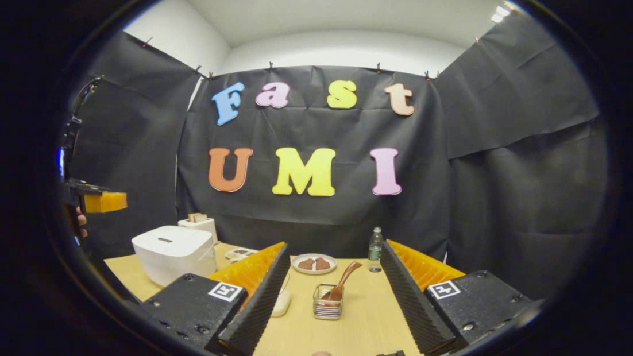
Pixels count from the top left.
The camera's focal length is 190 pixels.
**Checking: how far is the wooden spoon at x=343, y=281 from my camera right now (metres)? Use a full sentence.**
The range from the camera to the wooden spoon at x=343, y=281 is 0.428 metres.

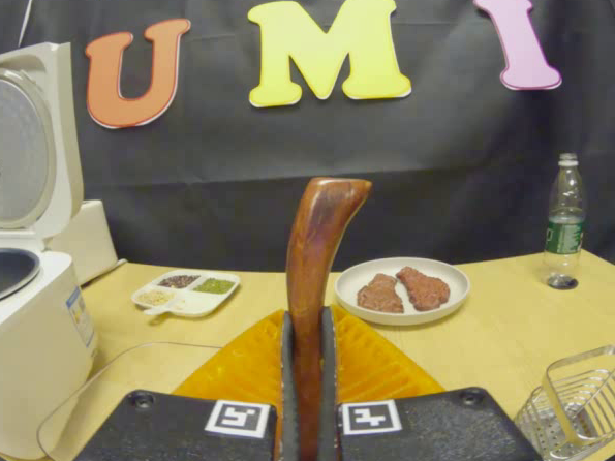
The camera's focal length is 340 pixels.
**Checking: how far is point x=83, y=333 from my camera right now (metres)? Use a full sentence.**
The range from the camera to point x=83, y=333 is 0.255 metres.

